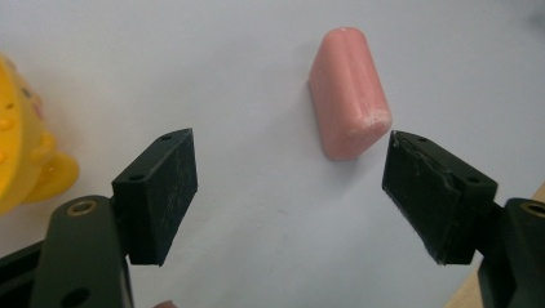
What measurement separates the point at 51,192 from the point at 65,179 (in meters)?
0.010

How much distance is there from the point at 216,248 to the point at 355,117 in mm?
115

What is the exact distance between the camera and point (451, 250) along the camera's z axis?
0.250 ft

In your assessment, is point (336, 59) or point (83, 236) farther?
point (336, 59)

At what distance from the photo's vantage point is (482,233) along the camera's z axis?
7.4 cm

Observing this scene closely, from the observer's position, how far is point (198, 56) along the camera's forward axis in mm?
226

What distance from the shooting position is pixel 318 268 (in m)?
0.175

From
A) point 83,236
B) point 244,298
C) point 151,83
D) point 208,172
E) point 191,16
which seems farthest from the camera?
point 191,16

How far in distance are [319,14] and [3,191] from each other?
10.04 inches

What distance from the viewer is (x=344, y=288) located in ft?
0.566

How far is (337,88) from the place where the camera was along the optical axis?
6.70 inches

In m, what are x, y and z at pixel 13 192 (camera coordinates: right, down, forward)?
(-0.121, 0.018, 0.130)

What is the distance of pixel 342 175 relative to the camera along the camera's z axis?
0.656 feet

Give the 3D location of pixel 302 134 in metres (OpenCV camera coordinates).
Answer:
(0.023, -0.014, 0.209)

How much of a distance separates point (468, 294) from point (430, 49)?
202mm

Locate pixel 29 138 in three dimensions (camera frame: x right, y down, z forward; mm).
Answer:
(-119, -8, 136)

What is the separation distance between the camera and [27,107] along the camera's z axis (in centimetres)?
14.3

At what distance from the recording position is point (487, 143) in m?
0.224

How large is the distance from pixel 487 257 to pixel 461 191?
0.018 meters

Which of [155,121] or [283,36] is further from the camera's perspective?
[283,36]

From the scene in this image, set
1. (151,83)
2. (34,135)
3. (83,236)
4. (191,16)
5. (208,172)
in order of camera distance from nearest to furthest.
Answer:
(83,236), (34,135), (208,172), (151,83), (191,16)

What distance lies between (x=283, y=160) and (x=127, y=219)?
13.4 centimetres

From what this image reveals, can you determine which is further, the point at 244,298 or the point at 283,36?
the point at 283,36
